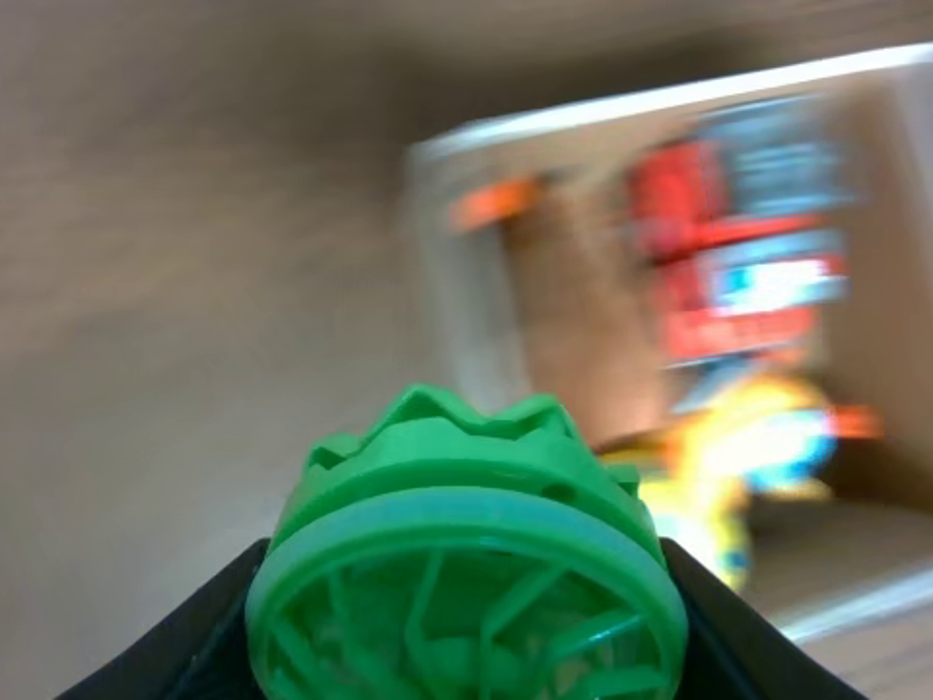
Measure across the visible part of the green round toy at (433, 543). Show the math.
Actual size: about 4.2 cm
Endpoints: (271, 543), (657, 543)
Size in pixels = 657 - 271 = 386 px
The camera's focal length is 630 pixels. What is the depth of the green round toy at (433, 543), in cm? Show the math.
Depth = focal length * actual size / size in pixels = 630 * 4.2 / 386 = 6.9 cm
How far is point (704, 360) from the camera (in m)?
0.265
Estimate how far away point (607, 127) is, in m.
0.234
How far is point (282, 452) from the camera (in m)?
0.289
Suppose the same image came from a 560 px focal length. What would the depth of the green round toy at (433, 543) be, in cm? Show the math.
Depth = focal length * actual size / size in pixels = 560 * 4.2 / 386 = 6.1 cm
